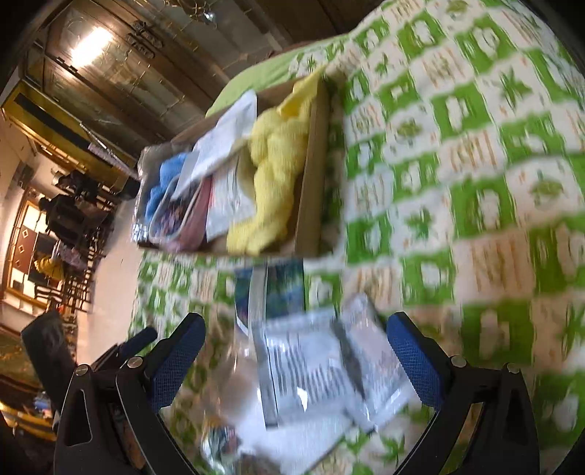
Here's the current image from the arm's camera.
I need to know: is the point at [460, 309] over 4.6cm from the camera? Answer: Yes.
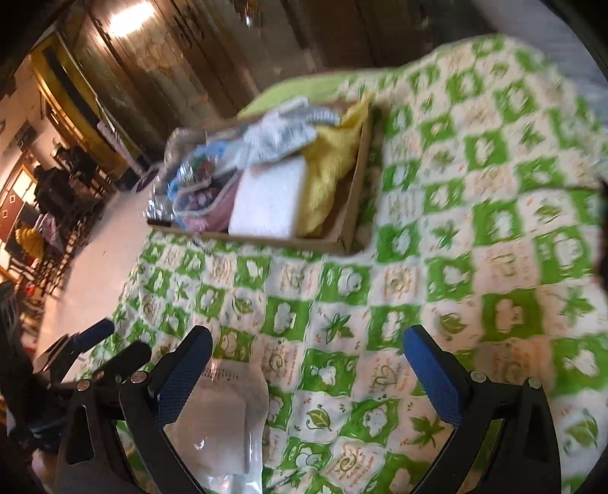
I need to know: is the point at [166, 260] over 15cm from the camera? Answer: Yes.
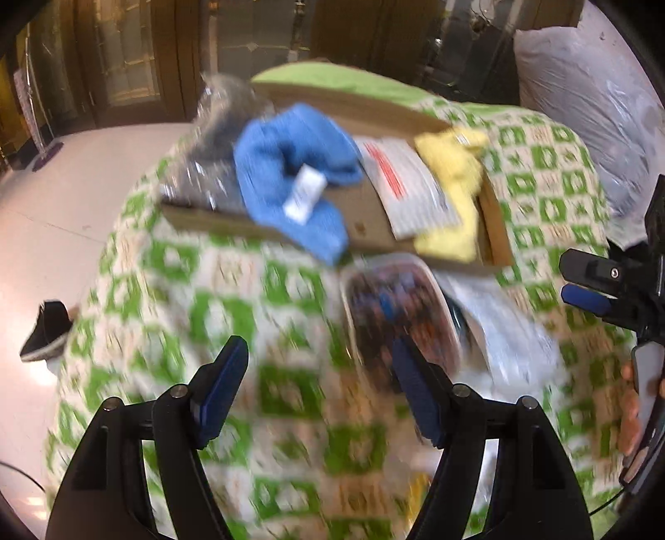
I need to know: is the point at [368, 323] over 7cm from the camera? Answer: Yes.
